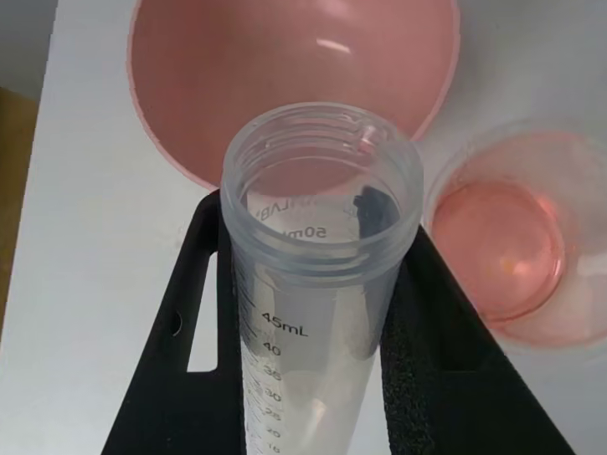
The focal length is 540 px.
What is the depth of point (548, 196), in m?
0.279
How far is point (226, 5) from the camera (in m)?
0.296
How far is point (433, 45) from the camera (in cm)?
25.1
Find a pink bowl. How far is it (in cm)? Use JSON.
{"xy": [229, 35], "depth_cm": 30.4}
